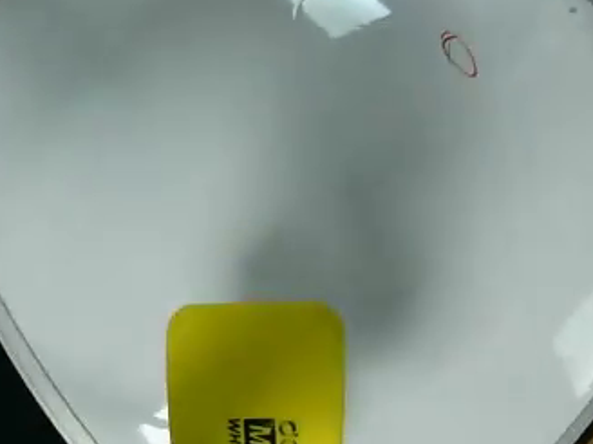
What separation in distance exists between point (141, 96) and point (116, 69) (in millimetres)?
32

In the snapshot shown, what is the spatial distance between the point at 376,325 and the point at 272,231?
7.3cm

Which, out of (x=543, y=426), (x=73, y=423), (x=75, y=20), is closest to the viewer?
(x=73, y=423)

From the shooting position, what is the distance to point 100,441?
0.537 ft

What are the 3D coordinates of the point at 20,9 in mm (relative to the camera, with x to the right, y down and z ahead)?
(-218, -197, 223)

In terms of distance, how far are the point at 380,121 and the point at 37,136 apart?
21.1 centimetres

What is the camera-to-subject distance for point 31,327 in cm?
17.4

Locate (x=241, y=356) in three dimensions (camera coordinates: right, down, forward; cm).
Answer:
(-1.3, 3.2, 8.7)

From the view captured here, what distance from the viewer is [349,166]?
8.16 inches

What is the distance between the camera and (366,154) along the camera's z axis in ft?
0.69

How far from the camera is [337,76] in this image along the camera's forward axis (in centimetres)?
22.0

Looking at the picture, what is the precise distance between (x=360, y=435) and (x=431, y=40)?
0.836 ft

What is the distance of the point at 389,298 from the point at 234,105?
136 millimetres

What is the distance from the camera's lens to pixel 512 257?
0.21m

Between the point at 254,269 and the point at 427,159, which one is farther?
the point at 427,159

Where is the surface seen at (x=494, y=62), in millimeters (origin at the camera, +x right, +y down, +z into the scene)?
(146, -124, 237)

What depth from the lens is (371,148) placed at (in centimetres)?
21.1

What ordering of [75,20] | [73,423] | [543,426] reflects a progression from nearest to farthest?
1. [73,423]
2. [543,426]
3. [75,20]

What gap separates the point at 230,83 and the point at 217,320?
165mm

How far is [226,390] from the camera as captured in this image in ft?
0.28

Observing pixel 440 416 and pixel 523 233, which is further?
pixel 523 233

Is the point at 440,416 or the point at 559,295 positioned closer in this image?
the point at 440,416

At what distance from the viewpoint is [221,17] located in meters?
0.23
